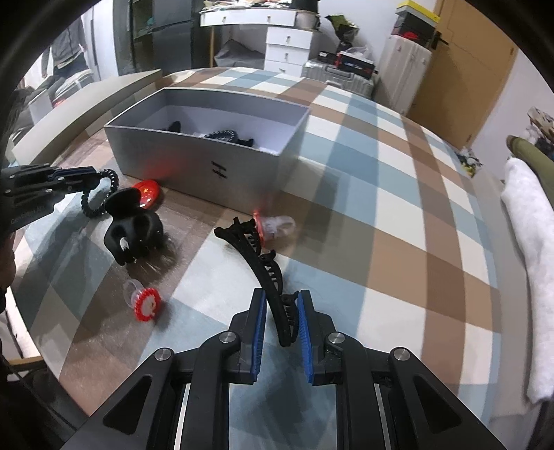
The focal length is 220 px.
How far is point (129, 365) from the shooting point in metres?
0.095

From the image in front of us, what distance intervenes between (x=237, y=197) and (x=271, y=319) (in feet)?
0.309

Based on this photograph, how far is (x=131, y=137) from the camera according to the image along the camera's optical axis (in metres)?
0.148

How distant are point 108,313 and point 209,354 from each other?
11.5cm

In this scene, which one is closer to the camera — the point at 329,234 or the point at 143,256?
the point at 143,256

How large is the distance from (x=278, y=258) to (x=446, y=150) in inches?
19.70

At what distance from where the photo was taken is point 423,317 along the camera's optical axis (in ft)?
0.456

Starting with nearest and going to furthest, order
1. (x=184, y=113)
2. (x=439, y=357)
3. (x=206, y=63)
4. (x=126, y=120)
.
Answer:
(x=439, y=357) → (x=126, y=120) → (x=184, y=113) → (x=206, y=63)

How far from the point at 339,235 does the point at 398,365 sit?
132 mm

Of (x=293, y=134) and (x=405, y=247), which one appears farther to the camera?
(x=405, y=247)

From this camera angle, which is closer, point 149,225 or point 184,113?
point 149,225

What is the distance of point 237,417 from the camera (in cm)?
8.9

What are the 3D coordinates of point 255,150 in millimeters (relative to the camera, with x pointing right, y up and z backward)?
(-13, 46, -127)

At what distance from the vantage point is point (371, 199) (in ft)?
0.699

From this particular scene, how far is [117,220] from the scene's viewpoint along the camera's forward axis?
0.127 m

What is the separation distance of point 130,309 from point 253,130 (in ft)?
0.680

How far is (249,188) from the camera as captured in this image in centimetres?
15.4

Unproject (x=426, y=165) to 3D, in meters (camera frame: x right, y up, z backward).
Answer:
(0.252, 0.106, -0.290)

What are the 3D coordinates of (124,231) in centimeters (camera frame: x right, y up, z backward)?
(-10.6, -0.2, -12.3)

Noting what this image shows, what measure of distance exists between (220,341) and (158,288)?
0.292 feet

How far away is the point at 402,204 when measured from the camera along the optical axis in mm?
216

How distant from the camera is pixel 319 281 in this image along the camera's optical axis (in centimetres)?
15.1

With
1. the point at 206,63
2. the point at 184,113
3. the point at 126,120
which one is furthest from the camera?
the point at 206,63
